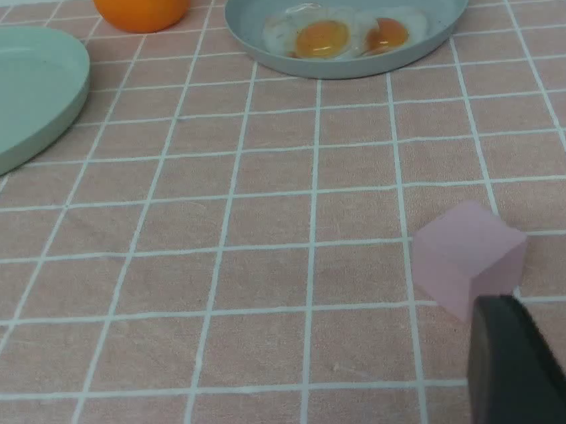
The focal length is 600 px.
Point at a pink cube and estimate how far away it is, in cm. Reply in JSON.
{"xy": [470, 249], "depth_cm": 25.4}
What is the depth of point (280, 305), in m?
0.288
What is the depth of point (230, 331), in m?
0.280
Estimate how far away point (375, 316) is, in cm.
27.8
